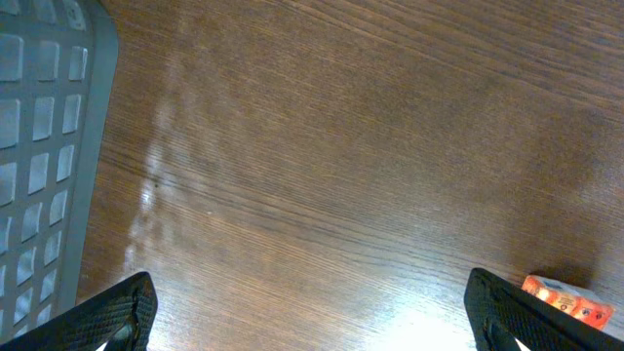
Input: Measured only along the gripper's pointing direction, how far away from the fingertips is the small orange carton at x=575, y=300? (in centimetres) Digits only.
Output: 9.7
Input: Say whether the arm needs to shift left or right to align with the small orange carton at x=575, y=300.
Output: right
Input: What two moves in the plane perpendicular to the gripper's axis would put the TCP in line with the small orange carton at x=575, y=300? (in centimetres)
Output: 19.4 right / 11.2 down
